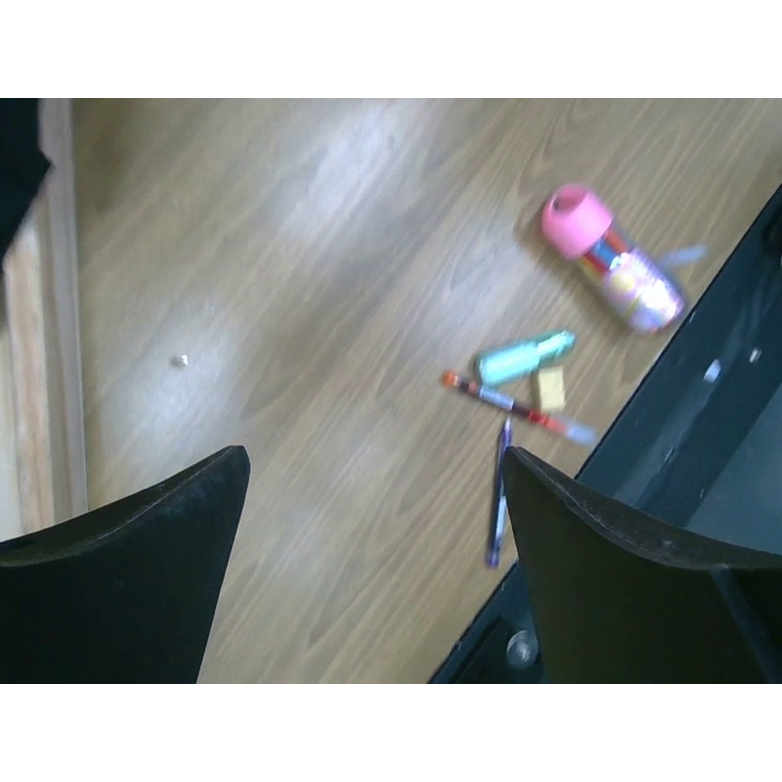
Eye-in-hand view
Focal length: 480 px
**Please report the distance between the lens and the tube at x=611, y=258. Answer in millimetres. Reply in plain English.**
From the viewpoint of this photo, the tube at x=611, y=258 is 348 millimeters away.

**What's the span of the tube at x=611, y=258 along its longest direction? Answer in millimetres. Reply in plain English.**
Judging from the image, the tube at x=611, y=258 is about 131 millimeters long.

